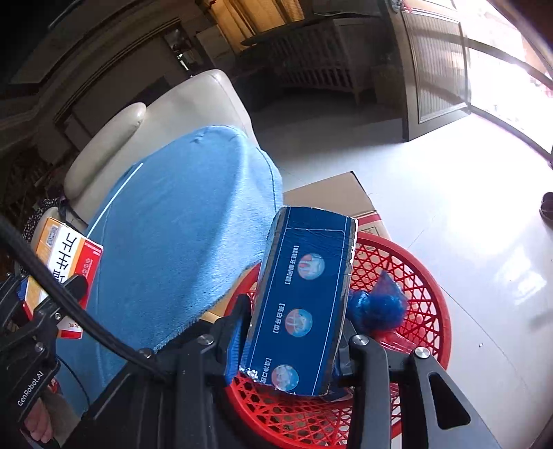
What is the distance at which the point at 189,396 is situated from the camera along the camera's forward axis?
0.153 ft

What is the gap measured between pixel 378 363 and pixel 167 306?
220 mm

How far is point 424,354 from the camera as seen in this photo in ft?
0.197

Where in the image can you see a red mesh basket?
[418, 276]

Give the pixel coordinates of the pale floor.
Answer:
(467, 214)

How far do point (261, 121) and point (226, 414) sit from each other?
2368 mm

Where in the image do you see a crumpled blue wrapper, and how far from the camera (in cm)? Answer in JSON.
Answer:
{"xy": [377, 306], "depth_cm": 22.4}

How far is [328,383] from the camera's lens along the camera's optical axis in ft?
0.216

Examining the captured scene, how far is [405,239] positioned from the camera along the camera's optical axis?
0.760m

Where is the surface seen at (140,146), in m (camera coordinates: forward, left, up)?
(0.671, 0.575, 0.397)

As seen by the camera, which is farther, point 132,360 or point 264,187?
point 264,187

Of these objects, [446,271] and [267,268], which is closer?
[267,268]

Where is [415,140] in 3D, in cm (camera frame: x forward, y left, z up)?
(103.4, -86.6, 65.6)

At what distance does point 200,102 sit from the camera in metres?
0.675

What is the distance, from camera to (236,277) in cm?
24.3

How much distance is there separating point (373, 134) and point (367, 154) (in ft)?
0.796

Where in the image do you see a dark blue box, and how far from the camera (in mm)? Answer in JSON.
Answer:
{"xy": [304, 301], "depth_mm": 82}

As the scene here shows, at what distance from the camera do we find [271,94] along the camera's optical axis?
216.8cm

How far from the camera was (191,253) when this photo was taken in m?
0.238

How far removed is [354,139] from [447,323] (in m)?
1.382

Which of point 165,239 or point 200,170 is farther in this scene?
point 200,170
